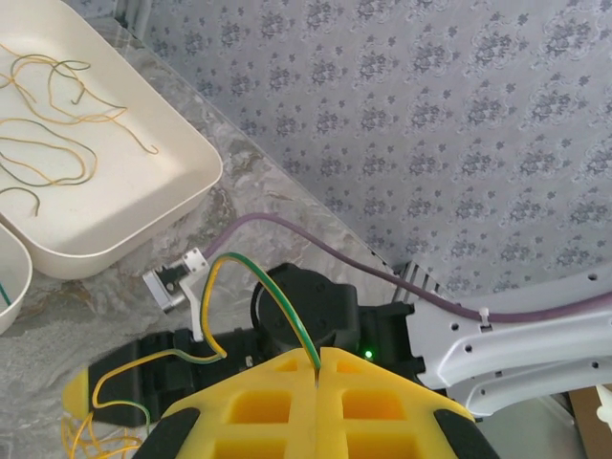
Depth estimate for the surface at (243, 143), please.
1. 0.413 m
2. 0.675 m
2
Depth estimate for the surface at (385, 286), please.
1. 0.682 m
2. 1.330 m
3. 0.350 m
1
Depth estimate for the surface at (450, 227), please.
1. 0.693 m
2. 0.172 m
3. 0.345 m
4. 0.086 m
1
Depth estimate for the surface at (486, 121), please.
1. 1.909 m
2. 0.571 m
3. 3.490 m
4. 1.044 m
2
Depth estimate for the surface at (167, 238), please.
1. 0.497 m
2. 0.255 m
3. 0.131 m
1
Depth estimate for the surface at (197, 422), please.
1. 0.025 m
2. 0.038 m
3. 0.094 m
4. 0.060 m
4
